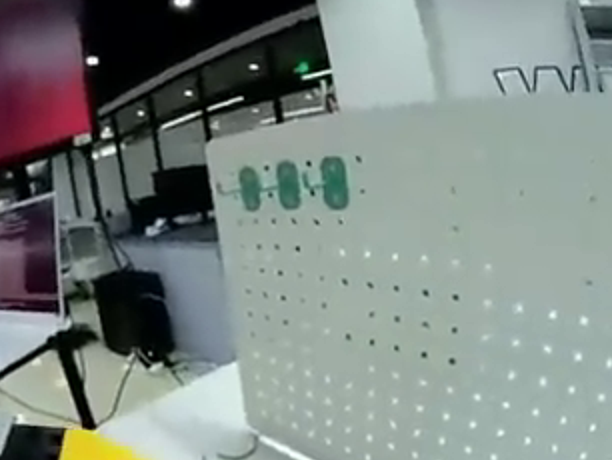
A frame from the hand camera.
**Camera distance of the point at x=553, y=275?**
25.0 cm from the camera.

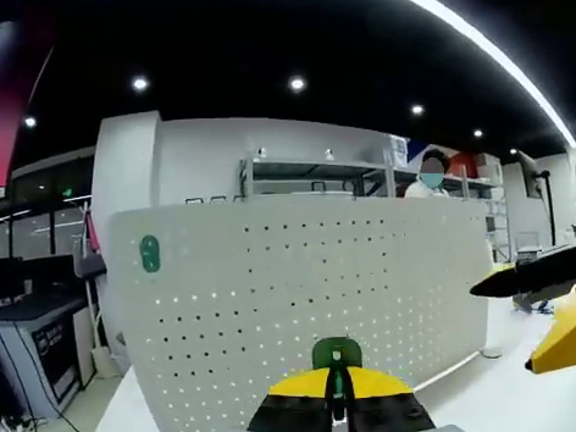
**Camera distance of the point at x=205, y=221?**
31.7 cm from the camera.

